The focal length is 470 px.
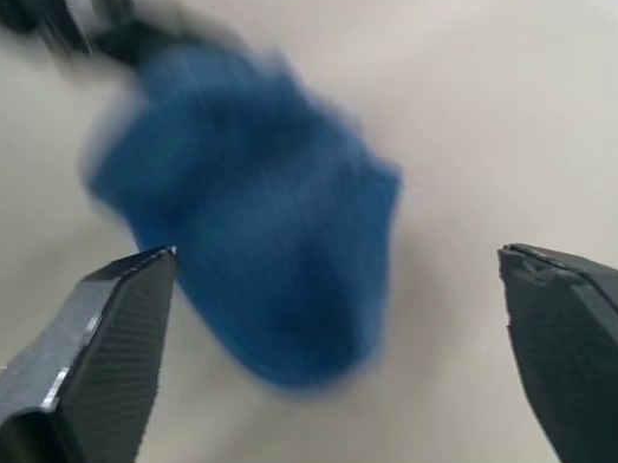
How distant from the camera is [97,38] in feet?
0.505

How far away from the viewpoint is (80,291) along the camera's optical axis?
0.073m

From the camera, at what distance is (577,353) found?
0.241 ft

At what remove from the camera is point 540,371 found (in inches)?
3.33

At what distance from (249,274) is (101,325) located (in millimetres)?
70

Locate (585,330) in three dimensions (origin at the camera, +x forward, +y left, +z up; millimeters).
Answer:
(71, -42, -15)

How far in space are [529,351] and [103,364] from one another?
0.243 feet

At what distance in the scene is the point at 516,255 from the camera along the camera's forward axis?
0.094m

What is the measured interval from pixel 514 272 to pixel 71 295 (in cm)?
8.2

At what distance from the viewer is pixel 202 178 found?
146mm

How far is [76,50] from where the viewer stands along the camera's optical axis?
153 mm

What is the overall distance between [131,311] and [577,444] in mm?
74

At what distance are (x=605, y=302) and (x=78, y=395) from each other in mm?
76

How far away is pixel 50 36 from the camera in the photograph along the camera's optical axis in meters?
0.147

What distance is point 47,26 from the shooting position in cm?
14.4

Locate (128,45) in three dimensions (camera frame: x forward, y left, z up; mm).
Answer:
(156, 63, 64)

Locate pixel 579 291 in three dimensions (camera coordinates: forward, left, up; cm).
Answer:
(7.4, -4.2, -0.9)

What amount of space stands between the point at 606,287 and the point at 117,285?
3.03 inches
